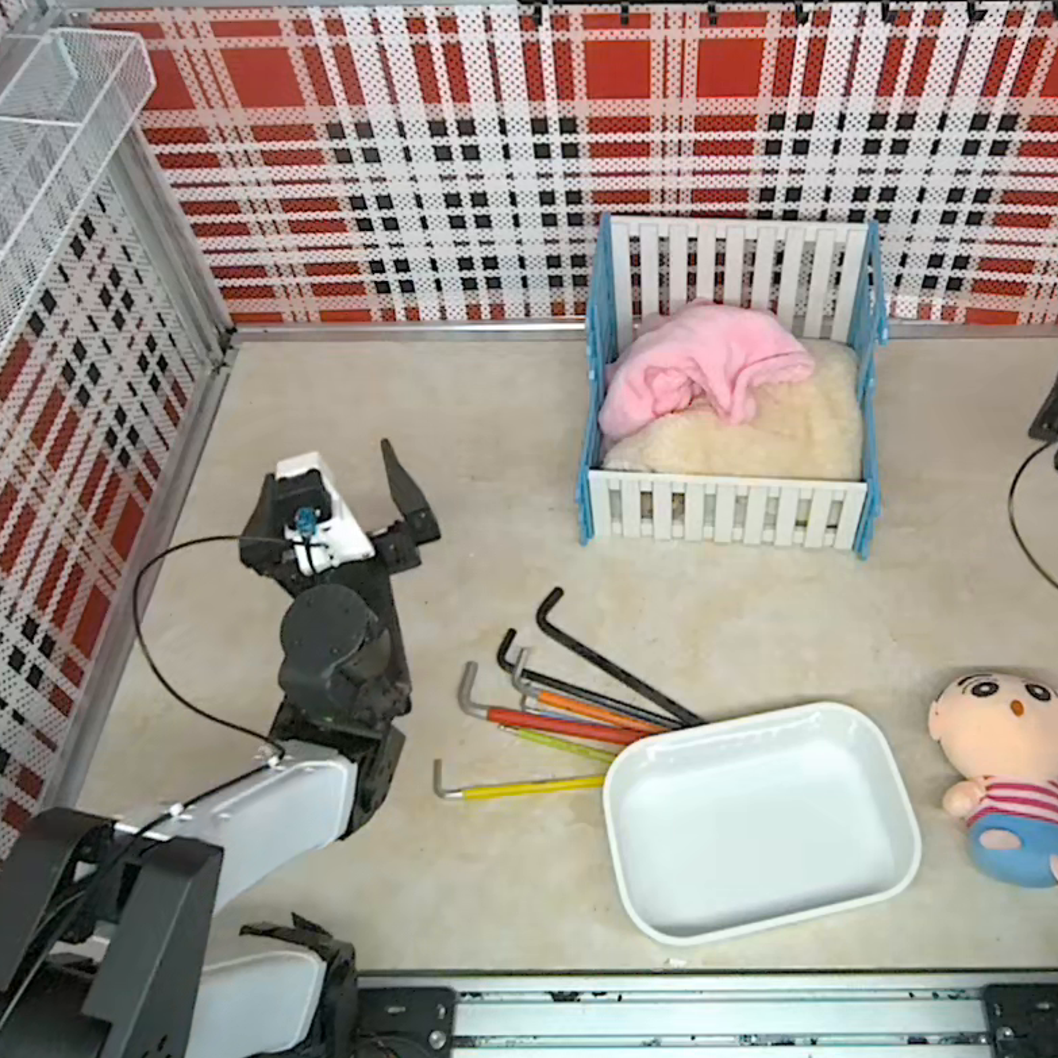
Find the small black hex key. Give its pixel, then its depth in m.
(508, 639), 0.967 m
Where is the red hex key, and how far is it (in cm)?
(469, 672), 94.2 cm
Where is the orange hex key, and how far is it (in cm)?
(515, 676), 93.2 cm
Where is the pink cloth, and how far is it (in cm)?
(714, 360), 98.6 cm
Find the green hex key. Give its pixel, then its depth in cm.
(529, 735), 91.0 cm
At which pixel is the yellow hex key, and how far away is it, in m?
(557, 783), 0.875 m
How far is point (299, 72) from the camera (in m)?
1.01
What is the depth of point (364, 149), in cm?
108.8
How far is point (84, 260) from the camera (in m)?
1.01
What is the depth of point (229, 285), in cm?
123.7
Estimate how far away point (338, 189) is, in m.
1.13
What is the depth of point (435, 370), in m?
1.21
